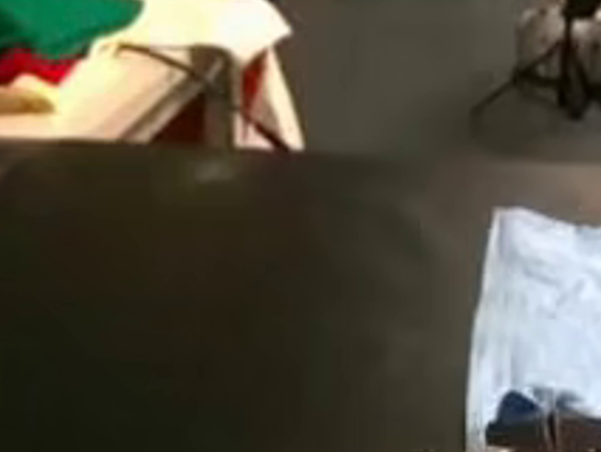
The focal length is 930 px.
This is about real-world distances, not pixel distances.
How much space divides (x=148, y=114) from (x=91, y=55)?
8.3 cm

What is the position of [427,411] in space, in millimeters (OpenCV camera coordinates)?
(50, 72, 362)

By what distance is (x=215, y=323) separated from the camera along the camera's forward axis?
0.430 metres

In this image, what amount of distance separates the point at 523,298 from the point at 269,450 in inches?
5.61

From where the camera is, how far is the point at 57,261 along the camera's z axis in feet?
1.614

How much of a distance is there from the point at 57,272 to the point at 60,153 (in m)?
0.164

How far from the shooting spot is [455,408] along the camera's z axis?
0.363 metres

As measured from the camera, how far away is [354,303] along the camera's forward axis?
439mm

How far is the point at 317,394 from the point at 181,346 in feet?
0.225

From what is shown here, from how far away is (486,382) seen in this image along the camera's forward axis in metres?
0.358

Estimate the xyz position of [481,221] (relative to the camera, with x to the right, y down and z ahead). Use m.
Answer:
(0.102, -0.002, 0.514)

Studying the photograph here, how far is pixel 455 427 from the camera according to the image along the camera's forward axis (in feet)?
1.149

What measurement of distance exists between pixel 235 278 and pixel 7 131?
0.280 metres

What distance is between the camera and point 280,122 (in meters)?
1.235

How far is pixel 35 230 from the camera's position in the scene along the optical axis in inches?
20.77

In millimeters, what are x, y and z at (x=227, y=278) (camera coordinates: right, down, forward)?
(-33, 25, 468)

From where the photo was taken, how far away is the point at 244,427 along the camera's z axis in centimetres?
36.0

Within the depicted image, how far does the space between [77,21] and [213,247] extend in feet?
1.352
